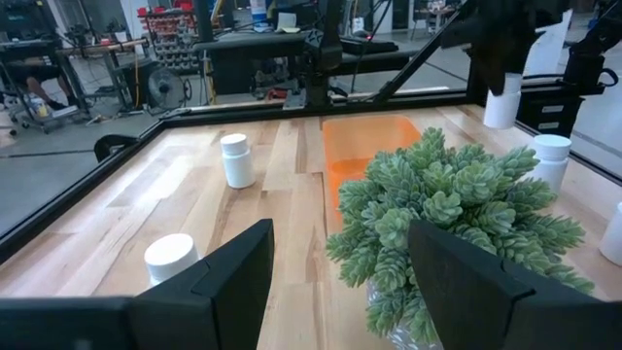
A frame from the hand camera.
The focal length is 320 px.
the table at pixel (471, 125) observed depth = 0.618 metres
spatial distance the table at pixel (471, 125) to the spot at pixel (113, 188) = 0.653 metres
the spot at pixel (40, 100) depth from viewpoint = 3.020 metres
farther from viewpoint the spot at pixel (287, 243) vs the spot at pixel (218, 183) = the spot at pixel (218, 183)
